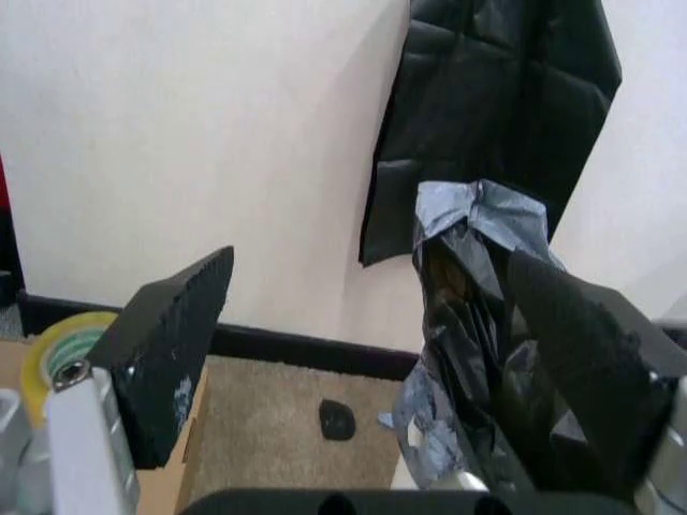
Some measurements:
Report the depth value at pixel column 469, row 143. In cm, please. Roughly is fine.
~48 cm.
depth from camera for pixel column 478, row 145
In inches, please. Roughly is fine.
~19 in.
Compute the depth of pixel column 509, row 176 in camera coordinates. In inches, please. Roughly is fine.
~20 in.
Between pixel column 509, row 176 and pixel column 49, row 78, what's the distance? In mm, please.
~608 mm.
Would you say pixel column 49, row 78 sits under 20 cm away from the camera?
No.
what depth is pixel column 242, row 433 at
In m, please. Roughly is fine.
~0.52 m.
